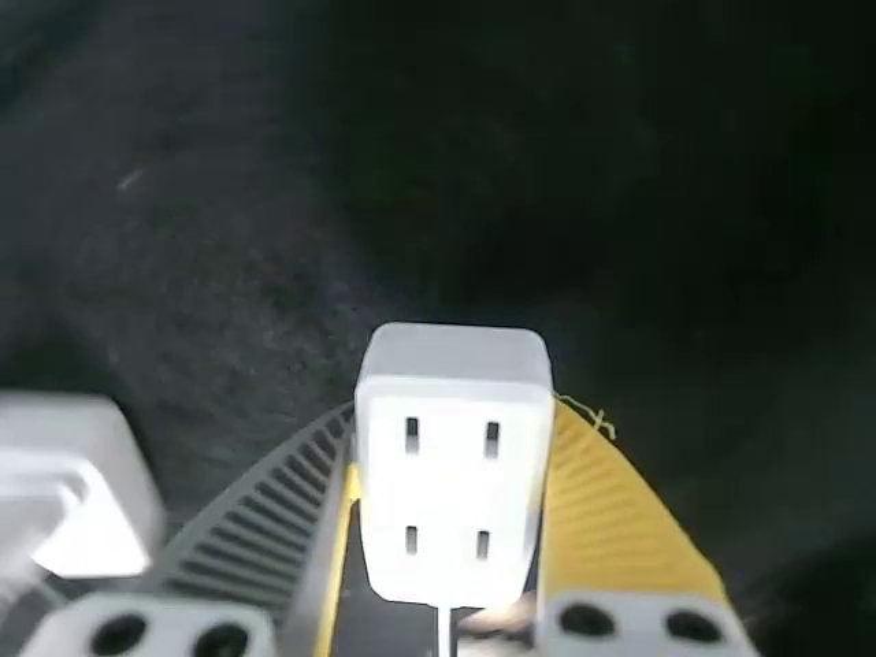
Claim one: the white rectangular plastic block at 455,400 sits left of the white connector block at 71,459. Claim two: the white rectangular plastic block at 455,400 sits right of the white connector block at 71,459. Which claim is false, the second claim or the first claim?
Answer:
the first claim
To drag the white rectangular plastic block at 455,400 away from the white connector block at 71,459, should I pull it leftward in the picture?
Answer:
no
